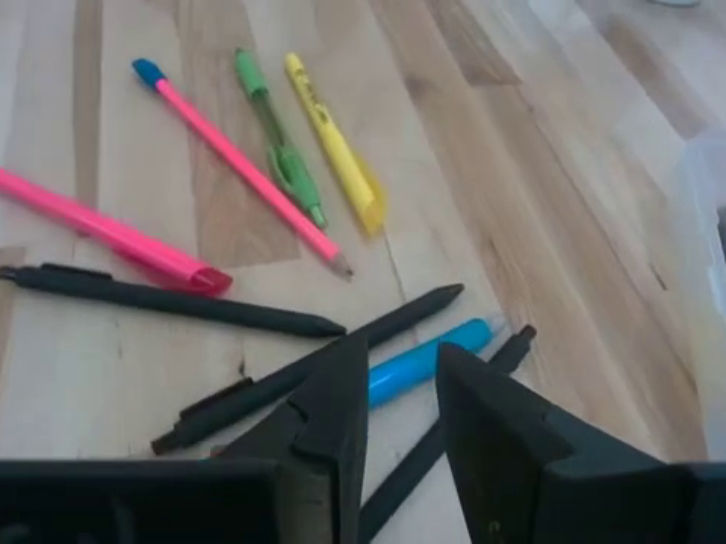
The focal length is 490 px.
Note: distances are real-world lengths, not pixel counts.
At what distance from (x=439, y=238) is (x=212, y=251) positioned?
111mm

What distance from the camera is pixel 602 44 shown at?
1.221 ft

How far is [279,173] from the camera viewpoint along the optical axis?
0.821ft

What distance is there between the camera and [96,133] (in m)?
0.254

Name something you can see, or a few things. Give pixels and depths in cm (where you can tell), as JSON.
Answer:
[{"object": "pink pen", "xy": [99, 227], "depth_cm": 21.4}, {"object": "blue pen", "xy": [430, 364]}, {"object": "yellow marker", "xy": [336, 147], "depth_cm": 26.2}, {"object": "pink pencil", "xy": [239, 156], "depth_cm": 25.2}, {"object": "green pen", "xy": [276, 136], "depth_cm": 26.5}]

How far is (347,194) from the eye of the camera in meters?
0.256

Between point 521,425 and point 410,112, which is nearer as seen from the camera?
point 521,425

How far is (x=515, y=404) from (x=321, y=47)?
0.300 meters

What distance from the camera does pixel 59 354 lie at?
19.1 cm

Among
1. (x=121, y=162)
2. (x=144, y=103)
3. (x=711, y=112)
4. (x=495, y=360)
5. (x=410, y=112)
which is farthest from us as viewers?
(x=711, y=112)

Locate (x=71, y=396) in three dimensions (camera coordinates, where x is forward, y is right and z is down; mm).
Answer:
(184, -111, 47)

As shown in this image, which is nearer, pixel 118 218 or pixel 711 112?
pixel 118 218

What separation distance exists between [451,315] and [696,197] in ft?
0.459

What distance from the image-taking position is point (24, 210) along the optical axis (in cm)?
22.3

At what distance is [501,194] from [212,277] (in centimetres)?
16.1

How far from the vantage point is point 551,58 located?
35.2 centimetres

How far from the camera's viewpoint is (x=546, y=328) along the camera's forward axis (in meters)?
0.232

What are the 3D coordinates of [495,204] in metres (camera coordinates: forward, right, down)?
(0.269, 0.072, -0.037)
